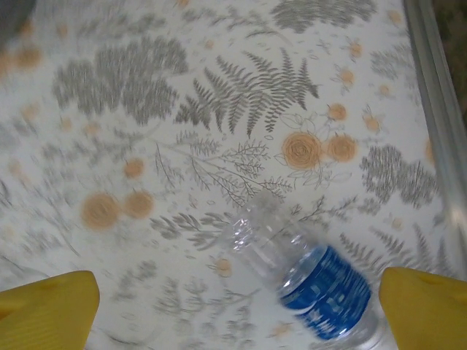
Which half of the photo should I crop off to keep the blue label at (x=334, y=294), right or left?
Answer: Left.
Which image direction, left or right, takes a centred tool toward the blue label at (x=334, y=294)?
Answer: Right.
